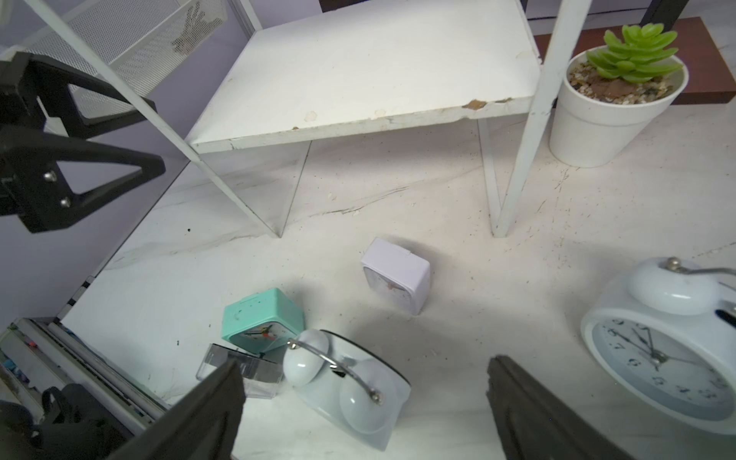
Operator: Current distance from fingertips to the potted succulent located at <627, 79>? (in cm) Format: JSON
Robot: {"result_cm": 32.7}
